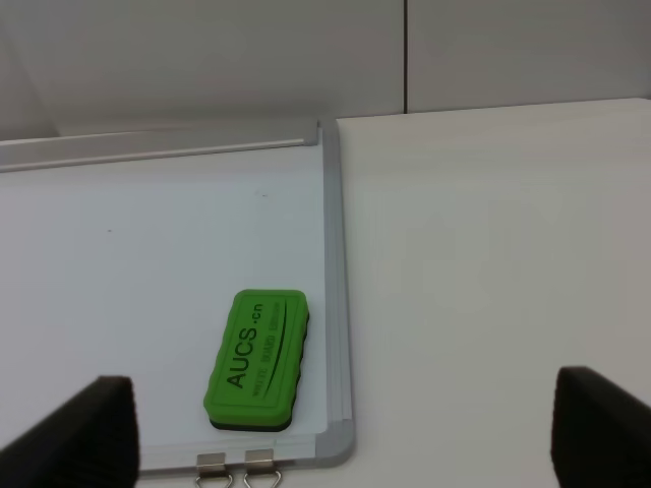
the eraser at column 259, row 358 distance to camera: 16.7 in
the point at column 97, row 443 observed depth: 4.0 in
the point at column 519, row 470 observed depth: 15.1 in
the point at column 378, row 297 depth from viewpoint: 19.3 in
